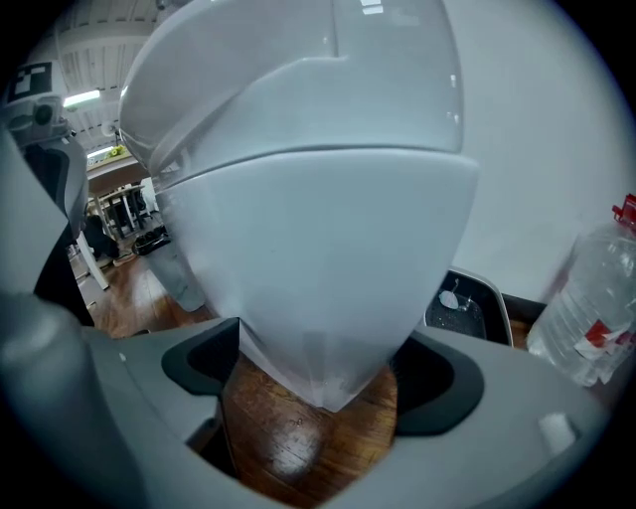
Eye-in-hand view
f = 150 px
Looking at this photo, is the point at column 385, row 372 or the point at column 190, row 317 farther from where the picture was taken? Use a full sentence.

As for the point at column 385, row 372 and the point at column 190, row 317, the farther away is the point at column 190, row 317.

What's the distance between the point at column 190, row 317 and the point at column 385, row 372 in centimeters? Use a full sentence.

Measured in 3D, the distance from the point at column 190, row 317 to the point at column 385, row 372 is 59.6 centimeters.

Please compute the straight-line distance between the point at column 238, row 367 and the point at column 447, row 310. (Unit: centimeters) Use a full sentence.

Measured point to point, the point at column 238, row 367 and the point at column 447, row 310 are 47.6 centimeters apart.

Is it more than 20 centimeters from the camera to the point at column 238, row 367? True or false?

true

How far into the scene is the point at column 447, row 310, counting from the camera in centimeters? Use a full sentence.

The point at column 447, row 310 is at a depth of 23.7 centimeters.

